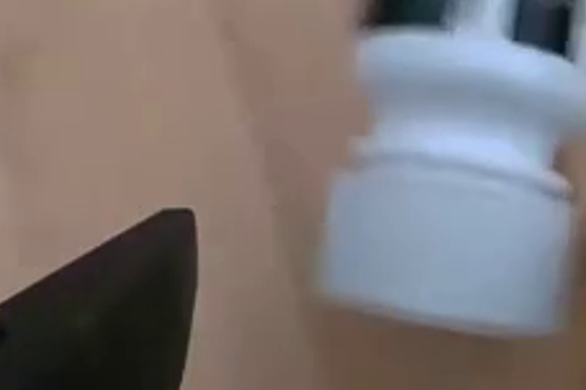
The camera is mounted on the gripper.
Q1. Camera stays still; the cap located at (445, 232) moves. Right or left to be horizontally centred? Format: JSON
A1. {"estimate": "left"}

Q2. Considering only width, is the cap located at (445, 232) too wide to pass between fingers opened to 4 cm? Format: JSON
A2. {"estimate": false}

